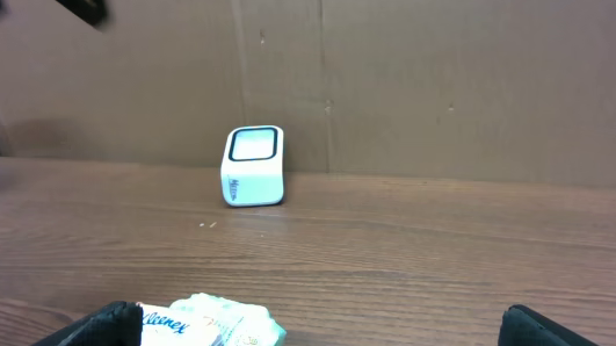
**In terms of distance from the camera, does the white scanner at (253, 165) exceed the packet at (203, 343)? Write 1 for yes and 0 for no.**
1

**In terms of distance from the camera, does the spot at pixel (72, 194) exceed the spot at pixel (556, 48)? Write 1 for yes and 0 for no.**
1

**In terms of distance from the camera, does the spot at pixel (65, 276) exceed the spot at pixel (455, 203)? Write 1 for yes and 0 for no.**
0

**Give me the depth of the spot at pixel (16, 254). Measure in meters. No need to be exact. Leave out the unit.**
0.48

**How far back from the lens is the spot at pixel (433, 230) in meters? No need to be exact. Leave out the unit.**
0.47

